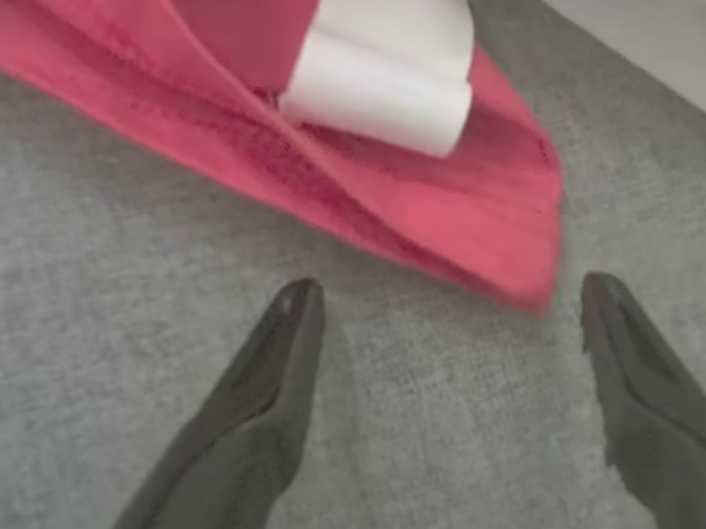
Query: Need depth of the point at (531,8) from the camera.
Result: That's 12 centimetres.
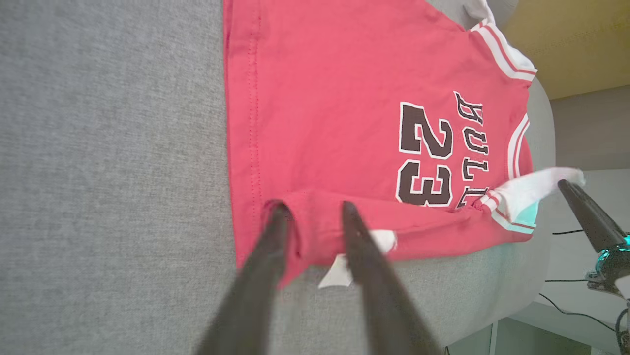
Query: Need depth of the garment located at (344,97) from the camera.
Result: That's 17 centimetres.
